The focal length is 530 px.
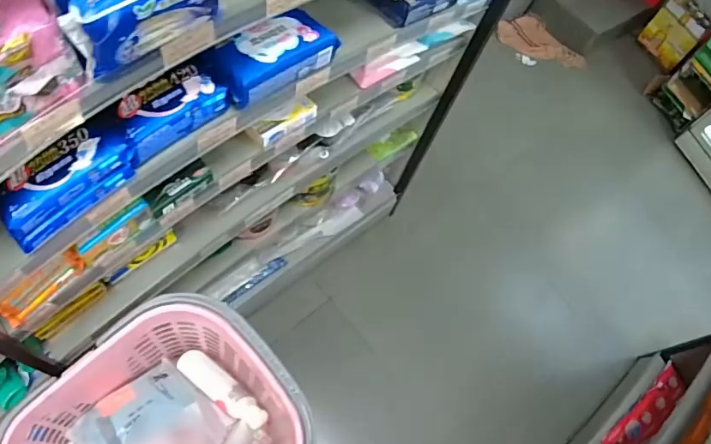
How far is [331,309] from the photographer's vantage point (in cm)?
142.5

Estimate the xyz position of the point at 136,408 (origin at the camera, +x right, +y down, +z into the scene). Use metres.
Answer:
(-0.317, 0.259, 0.679)

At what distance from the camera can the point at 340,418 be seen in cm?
144.6

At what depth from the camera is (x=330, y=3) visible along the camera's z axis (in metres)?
0.70

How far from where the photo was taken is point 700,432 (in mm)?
982

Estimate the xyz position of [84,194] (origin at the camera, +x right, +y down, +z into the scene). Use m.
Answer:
(-0.285, -0.041, 0.513)

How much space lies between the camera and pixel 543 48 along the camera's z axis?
1.98 m

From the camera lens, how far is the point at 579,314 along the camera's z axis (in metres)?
1.59

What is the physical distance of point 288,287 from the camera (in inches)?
53.39

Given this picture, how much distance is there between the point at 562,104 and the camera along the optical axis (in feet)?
6.29

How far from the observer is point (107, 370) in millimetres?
662
